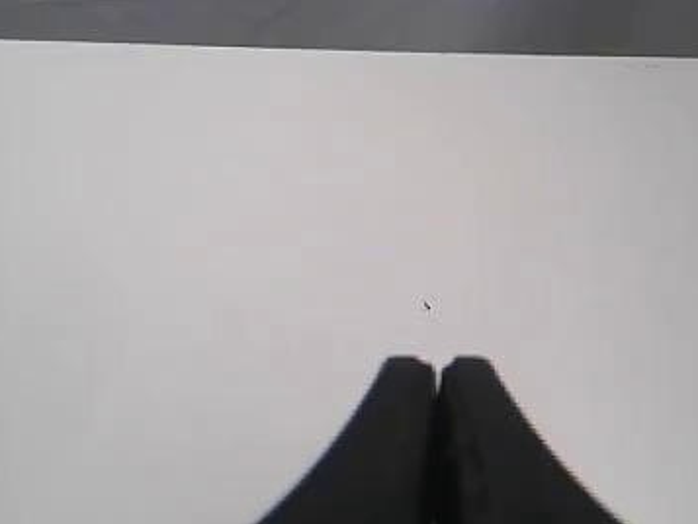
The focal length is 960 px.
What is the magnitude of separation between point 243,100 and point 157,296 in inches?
7.69

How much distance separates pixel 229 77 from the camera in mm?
625

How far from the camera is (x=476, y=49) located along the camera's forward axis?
117.1cm

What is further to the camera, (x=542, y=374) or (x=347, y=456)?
(x=542, y=374)

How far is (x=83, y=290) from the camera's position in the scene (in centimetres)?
44.7

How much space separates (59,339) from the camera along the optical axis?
1.377 ft

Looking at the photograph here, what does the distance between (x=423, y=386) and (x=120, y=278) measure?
36.4cm

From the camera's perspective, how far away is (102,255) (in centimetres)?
46.9

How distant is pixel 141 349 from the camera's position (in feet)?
1.36

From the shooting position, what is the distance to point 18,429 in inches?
14.91

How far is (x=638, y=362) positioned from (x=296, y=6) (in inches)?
34.20

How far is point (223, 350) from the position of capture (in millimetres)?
412

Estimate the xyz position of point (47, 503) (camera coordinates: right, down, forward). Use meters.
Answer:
(-0.103, 0.083, 0.350)

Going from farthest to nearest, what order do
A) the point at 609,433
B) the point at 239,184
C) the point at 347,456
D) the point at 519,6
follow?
the point at 519,6, the point at 239,184, the point at 609,433, the point at 347,456

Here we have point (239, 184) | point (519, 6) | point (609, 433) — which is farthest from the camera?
point (519, 6)

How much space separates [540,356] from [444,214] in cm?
11.4

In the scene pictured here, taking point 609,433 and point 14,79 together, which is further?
point 14,79

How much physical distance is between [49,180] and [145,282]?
4.31 inches

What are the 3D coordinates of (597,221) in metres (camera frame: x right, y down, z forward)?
(0.127, -0.020, 0.486)

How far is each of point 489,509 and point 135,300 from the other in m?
0.38

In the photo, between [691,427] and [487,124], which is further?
[487,124]

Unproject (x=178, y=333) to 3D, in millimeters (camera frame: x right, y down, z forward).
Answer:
(-72, 30, 422)

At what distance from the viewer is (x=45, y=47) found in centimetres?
66.3
